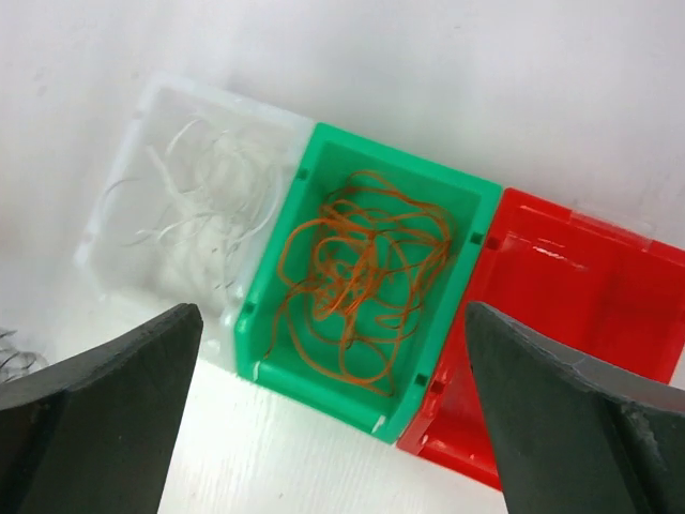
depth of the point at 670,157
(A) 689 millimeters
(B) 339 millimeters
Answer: B
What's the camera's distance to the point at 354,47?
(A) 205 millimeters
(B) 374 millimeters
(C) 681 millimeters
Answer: B
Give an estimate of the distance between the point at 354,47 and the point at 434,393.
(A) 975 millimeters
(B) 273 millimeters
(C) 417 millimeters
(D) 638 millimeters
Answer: B
